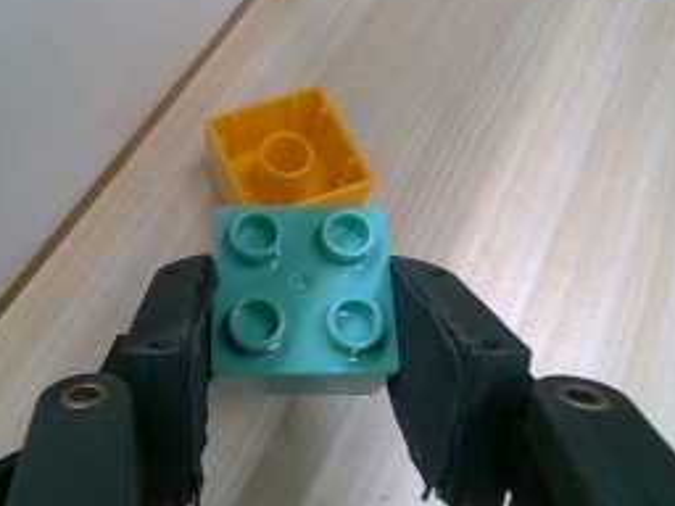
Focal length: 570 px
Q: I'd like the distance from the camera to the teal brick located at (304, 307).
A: 86 mm
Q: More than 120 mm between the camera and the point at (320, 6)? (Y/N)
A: Y
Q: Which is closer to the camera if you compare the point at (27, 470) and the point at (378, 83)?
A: The point at (27, 470)
